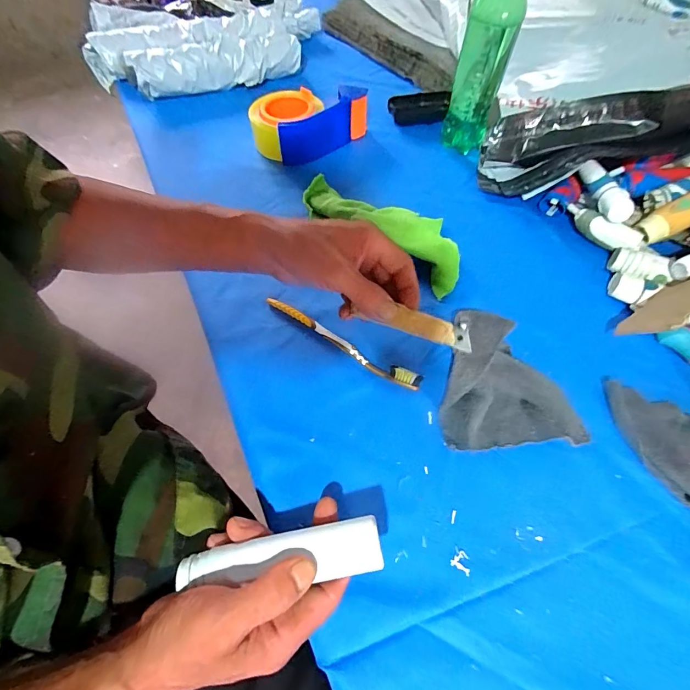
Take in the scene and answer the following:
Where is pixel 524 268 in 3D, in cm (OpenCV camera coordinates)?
(21.5, -9.1, 47.1)

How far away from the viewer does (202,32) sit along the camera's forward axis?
2.143 ft

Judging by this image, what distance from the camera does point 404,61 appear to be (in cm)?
67.6

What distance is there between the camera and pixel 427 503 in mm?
327

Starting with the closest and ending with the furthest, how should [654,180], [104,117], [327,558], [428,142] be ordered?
[327,558] → [654,180] → [428,142] → [104,117]

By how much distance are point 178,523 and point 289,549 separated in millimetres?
123

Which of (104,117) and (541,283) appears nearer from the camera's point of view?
(541,283)

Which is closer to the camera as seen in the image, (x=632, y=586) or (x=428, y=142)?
(x=632, y=586)

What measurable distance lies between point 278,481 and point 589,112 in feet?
1.85

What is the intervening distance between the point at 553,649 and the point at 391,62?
2.698 ft

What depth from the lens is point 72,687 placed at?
227 mm

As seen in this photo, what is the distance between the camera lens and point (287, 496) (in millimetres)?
327

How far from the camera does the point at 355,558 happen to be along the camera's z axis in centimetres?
26.9

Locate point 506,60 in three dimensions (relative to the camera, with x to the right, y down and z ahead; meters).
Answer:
(0.202, -0.357, 0.494)

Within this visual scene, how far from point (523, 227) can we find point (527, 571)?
385 millimetres

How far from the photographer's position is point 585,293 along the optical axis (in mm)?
447

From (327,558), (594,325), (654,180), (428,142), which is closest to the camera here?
(327,558)

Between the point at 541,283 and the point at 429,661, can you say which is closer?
the point at 429,661

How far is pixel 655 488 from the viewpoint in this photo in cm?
33.0

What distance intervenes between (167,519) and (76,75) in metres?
2.24

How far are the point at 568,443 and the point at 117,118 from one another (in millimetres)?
2222

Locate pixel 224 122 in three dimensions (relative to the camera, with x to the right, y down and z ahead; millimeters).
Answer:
(-186, -342, 606)

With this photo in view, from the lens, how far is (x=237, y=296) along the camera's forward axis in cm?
43.1
